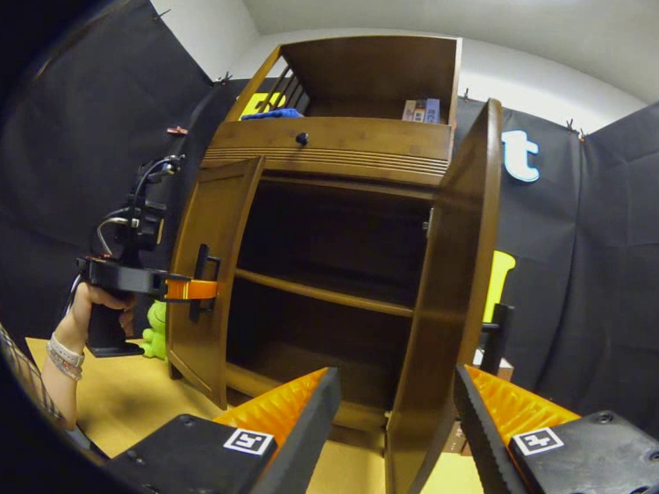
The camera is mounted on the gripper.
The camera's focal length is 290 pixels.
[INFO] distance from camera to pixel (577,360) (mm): 596
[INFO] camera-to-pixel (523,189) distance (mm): 878
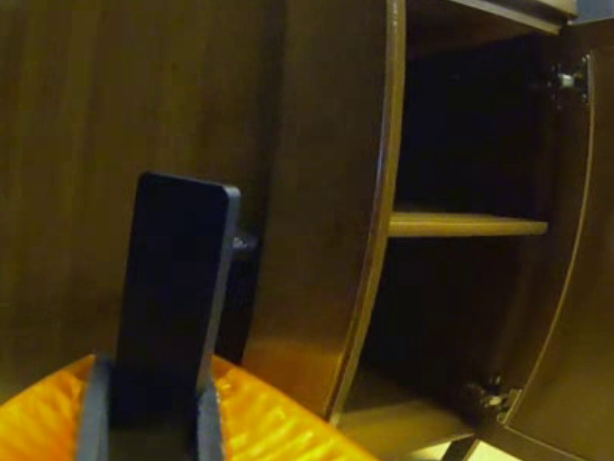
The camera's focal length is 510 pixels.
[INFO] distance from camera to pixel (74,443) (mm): 93
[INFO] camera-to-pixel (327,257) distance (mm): 144
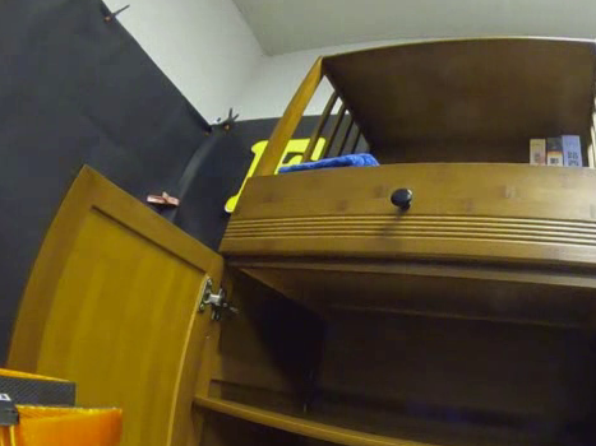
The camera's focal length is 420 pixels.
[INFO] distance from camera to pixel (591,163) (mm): 708
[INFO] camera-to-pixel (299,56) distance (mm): 2371
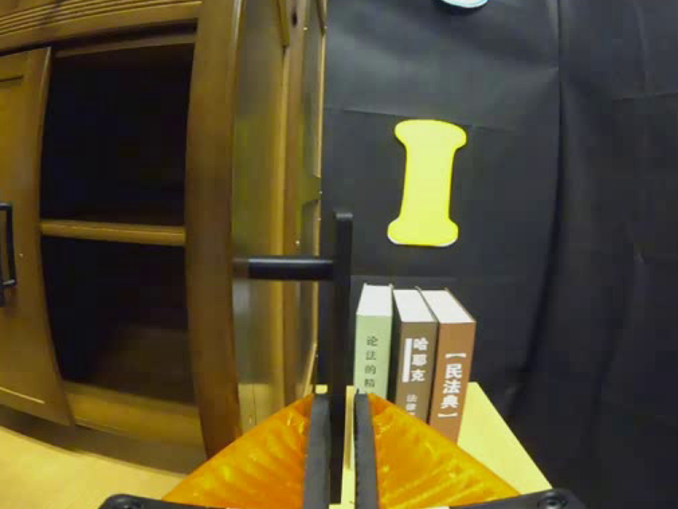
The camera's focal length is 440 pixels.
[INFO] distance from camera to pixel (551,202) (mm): 952
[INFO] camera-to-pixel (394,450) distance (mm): 101
